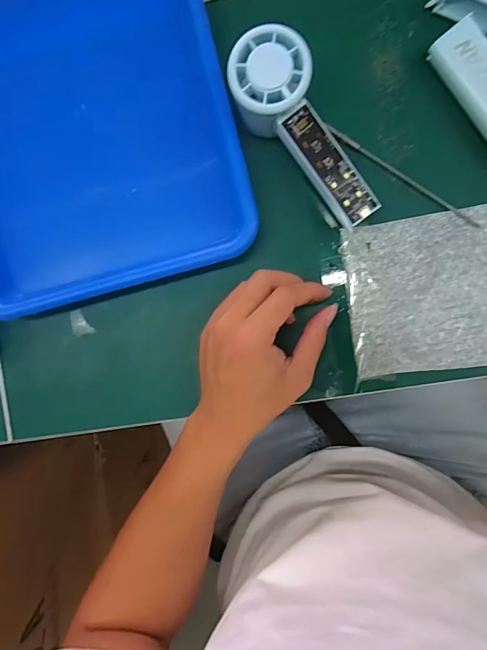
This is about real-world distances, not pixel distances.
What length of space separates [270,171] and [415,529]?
30.5 centimetres

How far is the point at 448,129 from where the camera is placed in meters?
0.323

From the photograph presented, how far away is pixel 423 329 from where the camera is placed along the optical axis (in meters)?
0.324

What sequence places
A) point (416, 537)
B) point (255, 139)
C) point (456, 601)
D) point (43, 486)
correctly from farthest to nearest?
1. point (43, 486)
2. point (255, 139)
3. point (416, 537)
4. point (456, 601)

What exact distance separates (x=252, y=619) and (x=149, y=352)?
0.210m

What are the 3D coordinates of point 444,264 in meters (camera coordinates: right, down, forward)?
(0.159, -0.047, 0.320)

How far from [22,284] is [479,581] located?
0.423m

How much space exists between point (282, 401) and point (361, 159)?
0.675 feet

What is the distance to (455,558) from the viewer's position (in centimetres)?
28.4

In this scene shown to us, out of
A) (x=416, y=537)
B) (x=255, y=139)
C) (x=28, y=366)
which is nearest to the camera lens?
(x=416, y=537)

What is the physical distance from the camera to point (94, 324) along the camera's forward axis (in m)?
0.364

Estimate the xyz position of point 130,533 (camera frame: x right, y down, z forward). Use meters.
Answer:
(-0.092, 0.171, 0.331)

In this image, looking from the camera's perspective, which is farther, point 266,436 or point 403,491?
point 266,436

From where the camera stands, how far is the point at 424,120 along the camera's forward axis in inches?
12.83

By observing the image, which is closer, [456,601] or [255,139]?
[456,601]

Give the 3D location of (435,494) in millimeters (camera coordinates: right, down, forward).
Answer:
(175, 155, 370)

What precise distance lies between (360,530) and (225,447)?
0.125 meters

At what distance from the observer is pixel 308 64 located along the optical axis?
27.9 centimetres

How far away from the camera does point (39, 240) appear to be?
38.5 centimetres

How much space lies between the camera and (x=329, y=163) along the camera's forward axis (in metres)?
0.298

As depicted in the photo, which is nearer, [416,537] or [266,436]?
[416,537]

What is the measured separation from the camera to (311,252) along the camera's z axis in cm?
33.9

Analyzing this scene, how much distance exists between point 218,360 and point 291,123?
18.3 centimetres
